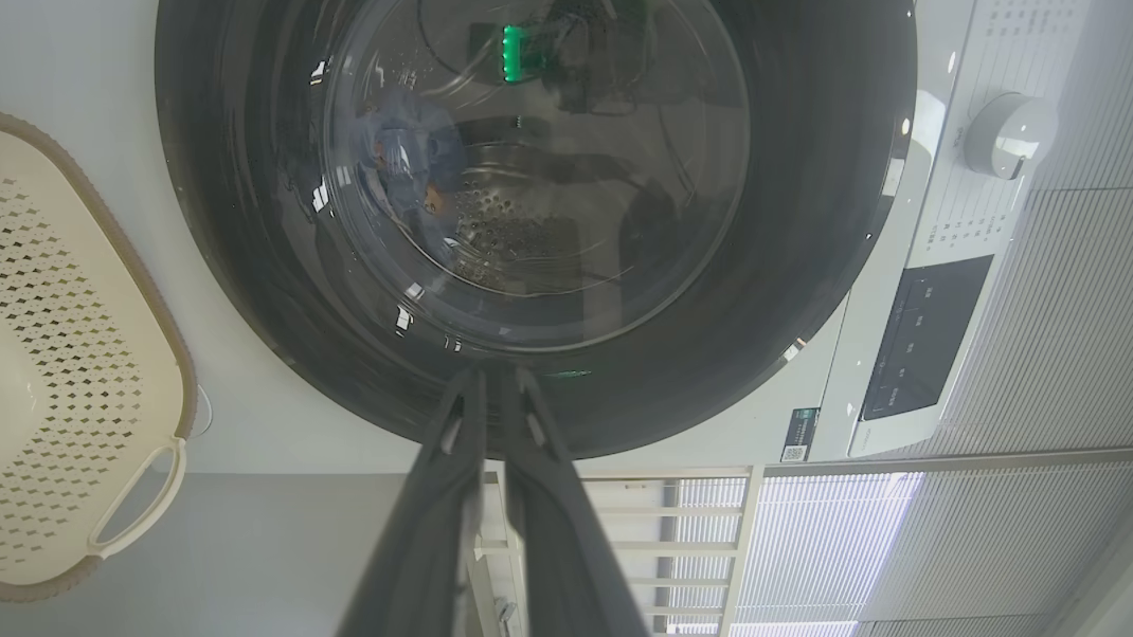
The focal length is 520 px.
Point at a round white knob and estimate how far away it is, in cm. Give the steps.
Location: (1009, 132)
Opposite edges: (1001, 178), (1018, 93)
Apparent span = √((1018 − 1001)² + (178 − 93)²) = 87 px
True span ≈ 5.8 cm
Distance = focal length × true span / apparent span = 520 × 5.8 / 87 = 34.7 cm
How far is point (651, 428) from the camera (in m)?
0.419
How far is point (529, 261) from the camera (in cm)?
42.6
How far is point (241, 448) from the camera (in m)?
0.525
